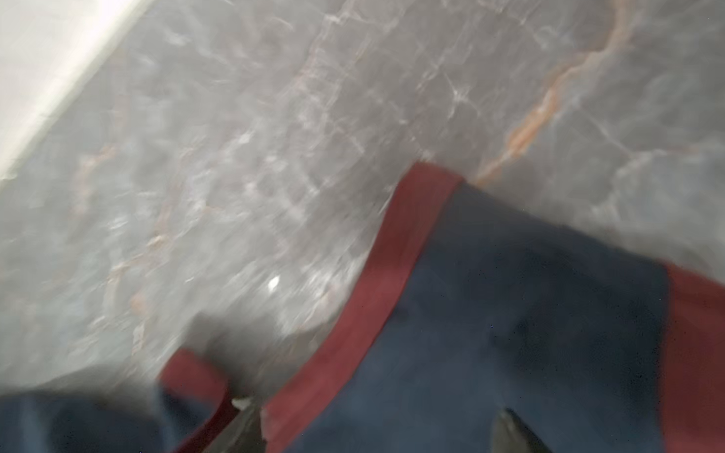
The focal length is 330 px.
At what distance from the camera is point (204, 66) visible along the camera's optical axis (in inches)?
6.69

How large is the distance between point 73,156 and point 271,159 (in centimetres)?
16.6

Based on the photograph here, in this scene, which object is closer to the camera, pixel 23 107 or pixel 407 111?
pixel 407 111

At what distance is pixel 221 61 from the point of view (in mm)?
165

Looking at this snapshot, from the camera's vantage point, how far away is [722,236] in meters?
0.08

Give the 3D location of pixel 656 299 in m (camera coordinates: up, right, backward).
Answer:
(-0.019, 0.083, -0.088)

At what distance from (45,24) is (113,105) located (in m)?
0.07

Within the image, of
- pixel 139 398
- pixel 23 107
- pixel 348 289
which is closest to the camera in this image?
pixel 348 289

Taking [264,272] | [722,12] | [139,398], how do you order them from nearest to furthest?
[722,12], [264,272], [139,398]

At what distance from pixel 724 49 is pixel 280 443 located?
0.636ft

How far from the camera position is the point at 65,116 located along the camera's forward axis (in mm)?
230

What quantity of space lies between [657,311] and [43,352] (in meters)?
0.37

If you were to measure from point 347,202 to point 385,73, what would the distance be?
0.159 ft

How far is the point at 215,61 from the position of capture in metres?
0.17

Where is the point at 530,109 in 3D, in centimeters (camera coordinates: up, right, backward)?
(3.5, 5.4, -10.4)

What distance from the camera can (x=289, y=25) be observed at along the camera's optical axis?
5.74 inches

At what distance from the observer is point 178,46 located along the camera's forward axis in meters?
0.18

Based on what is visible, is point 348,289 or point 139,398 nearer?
point 348,289

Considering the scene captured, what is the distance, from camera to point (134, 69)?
0.20 metres

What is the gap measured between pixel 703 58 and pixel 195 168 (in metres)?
0.20

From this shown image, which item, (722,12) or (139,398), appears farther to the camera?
(139,398)

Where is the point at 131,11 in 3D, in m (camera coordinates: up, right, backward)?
(0.113, -0.128, -0.195)

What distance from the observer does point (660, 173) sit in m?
0.09
